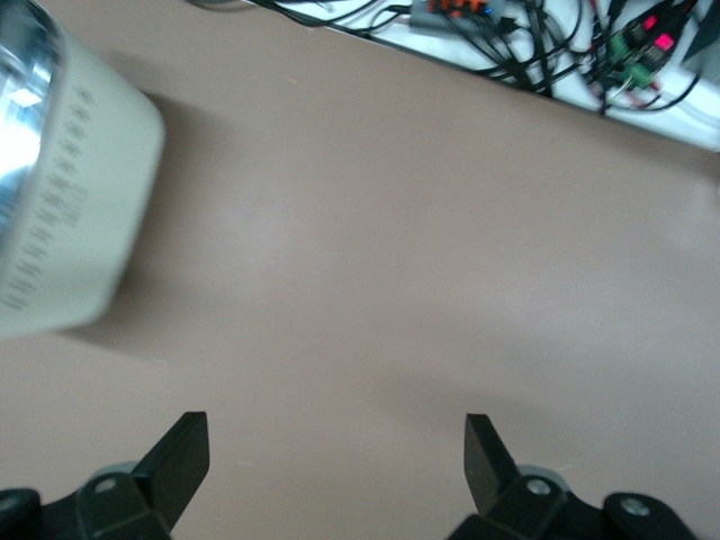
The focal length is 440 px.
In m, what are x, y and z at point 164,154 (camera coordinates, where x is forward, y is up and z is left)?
(0.455, 0.126, 0.208)

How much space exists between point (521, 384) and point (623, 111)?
12.14 inches

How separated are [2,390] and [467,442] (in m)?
0.518

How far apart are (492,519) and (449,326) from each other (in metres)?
0.376

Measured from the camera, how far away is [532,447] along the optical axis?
18.23 inches

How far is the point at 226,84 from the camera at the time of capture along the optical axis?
1.497ft

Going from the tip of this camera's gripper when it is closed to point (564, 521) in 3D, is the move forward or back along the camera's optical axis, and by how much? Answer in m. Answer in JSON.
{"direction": "back", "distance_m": 0.068}

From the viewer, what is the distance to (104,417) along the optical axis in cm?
45.4

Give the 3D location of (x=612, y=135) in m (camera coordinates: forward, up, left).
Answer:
(0.464, 0.149, -0.267)

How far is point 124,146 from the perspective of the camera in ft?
1.201

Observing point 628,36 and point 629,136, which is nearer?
point 628,36

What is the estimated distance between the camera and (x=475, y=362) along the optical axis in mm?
462

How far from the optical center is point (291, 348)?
458mm

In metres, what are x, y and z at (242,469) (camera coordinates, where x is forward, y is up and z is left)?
(0.457, -0.205, 0.128)

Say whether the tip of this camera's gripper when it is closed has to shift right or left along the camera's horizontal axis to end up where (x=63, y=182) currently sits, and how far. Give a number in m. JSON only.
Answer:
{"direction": "left", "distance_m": 0.205}

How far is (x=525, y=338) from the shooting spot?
1.519 ft

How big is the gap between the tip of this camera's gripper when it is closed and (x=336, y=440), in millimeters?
316

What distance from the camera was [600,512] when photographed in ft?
0.335

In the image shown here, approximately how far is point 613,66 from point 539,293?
0.785 ft

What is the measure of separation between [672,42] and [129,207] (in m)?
0.543

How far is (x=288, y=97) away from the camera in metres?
0.458

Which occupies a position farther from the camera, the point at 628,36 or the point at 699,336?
the point at 699,336

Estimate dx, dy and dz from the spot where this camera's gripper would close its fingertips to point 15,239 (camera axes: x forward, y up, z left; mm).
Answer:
(123, 86, 221)

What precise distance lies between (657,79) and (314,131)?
0.359 metres
